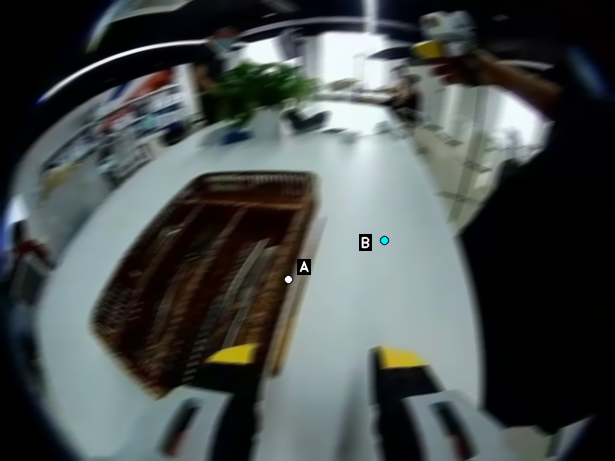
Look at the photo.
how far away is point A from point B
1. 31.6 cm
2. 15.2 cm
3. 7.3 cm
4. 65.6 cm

2

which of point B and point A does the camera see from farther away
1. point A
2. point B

2

